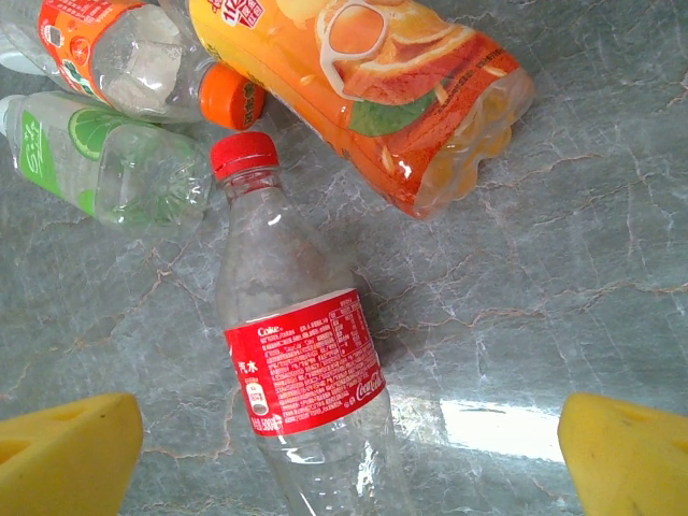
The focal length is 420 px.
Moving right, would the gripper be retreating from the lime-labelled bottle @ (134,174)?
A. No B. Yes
B

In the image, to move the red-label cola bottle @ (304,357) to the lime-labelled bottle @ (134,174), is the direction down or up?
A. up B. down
A

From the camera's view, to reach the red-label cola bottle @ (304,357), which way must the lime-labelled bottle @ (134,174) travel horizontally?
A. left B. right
B

